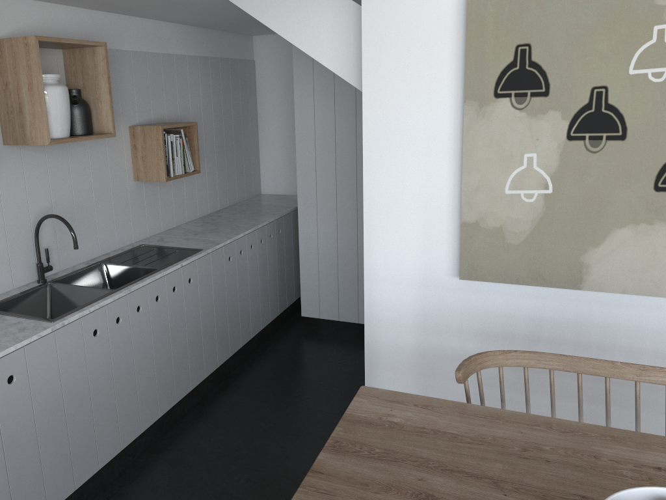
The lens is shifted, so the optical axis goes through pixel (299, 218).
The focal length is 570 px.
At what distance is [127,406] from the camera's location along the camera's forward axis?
2822 mm

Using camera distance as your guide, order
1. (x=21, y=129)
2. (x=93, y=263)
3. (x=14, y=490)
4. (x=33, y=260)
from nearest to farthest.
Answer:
(x=14, y=490) → (x=21, y=129) → (x=33, y=260) → (x=93, y=263)

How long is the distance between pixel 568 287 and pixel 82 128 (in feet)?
7.97

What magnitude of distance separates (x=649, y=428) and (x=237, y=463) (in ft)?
6.19

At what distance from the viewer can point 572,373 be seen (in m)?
2.56

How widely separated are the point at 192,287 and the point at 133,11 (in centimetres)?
165

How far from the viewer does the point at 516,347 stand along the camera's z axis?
8.64ft

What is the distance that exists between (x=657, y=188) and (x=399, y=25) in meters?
1.24

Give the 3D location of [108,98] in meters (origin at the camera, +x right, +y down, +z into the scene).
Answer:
(-1.00, -0.63, 3.00)

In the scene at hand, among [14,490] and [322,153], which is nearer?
[14,490]

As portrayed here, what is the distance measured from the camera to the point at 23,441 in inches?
88.7

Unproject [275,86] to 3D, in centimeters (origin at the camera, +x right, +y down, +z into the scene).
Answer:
(-22, -116, 505)

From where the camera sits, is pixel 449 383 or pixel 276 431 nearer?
pixel 449 383

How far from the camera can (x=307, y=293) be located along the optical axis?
172 inches

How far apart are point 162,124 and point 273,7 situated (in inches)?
44.6

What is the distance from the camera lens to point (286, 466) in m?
2.83

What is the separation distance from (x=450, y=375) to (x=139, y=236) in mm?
2111

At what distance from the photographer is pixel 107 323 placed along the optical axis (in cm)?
266

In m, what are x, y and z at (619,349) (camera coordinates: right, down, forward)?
(1.37, 0.56, 2.46)

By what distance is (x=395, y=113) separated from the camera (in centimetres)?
262

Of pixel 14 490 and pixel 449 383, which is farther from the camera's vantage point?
pixel 449 383

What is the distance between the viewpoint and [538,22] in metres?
2.27

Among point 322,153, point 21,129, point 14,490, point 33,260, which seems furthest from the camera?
point 322,153
